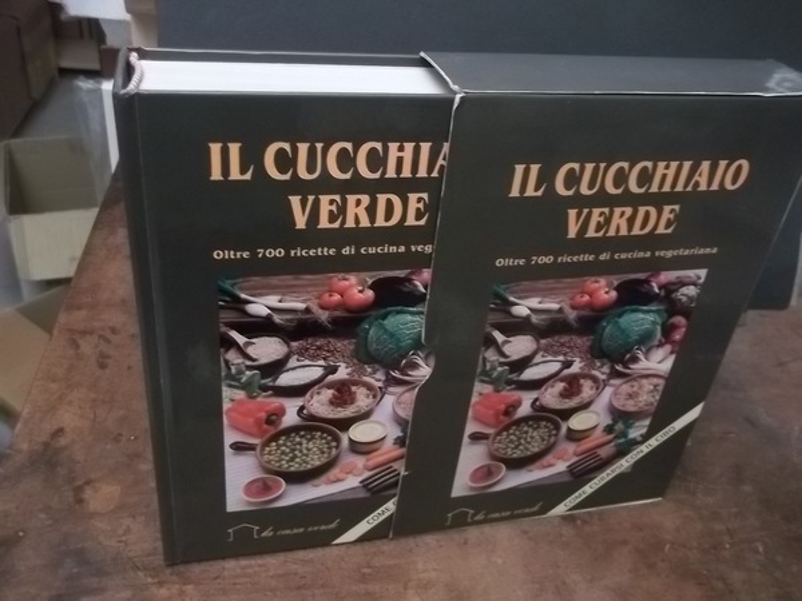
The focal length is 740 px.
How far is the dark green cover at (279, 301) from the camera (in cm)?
34.8
